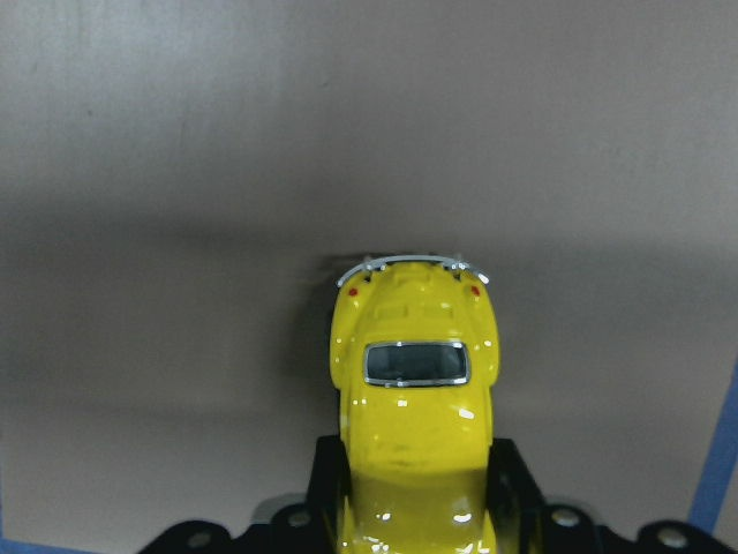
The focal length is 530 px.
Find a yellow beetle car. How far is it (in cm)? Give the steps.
Pixel: (413, 329)
Endpoints: (340, 404), (491, 404)
Size in the image = 491 - 340 = 151 px
Real size ≈ 4.1 cm
Distance = focal length × real size / size in the image = 530 × 4.1 / 151 = 14.4 cm
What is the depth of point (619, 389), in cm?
17.7
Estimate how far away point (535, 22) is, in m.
0.151
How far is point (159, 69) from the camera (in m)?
0.156
